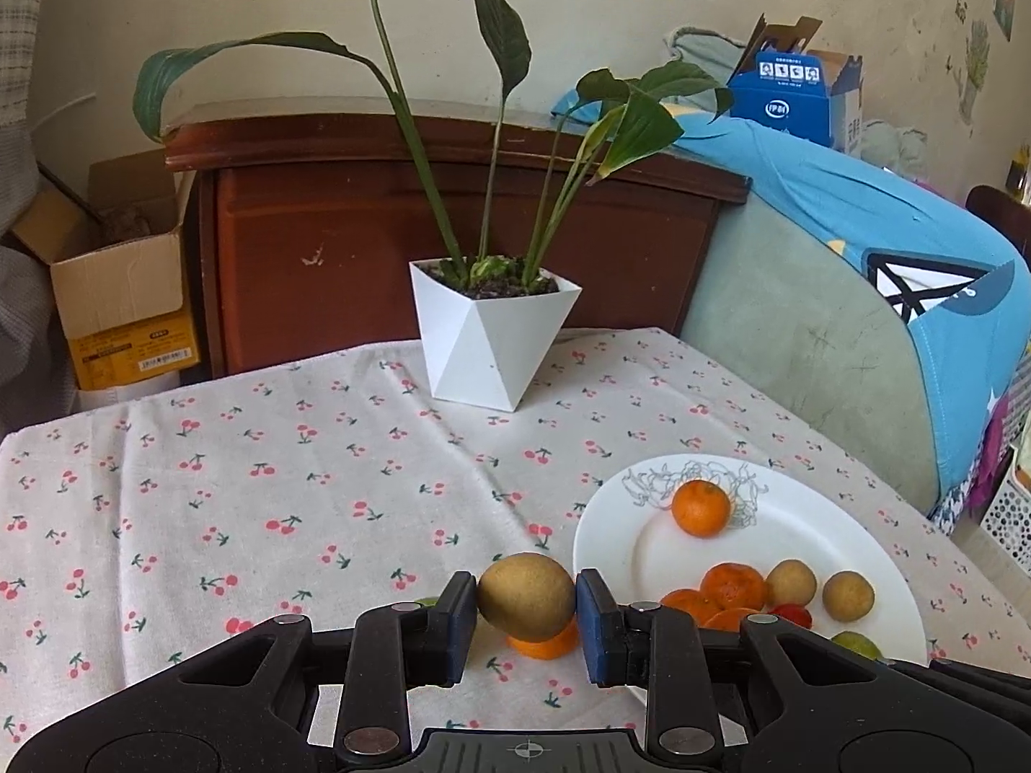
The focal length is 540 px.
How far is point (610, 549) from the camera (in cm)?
25.0
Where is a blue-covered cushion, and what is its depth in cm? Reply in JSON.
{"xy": [890, 258], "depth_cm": 35.0}
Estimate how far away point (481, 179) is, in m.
0.328
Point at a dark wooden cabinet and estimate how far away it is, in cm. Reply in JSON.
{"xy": [361, 251], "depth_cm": 32.4}
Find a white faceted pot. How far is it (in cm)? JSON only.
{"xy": [492, 337], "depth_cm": 31.0}
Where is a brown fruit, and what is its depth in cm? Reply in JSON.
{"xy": [525, 594], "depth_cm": 13.7}
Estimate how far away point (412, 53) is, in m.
0.557
